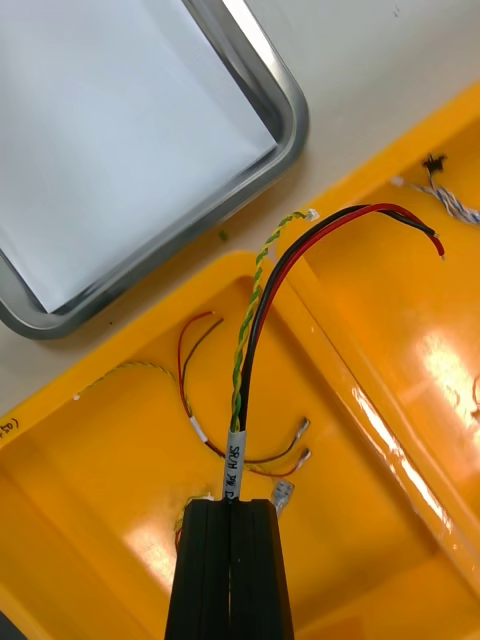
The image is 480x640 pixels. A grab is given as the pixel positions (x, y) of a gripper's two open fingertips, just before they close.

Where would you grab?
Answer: [[380, 232], [384, 189]]

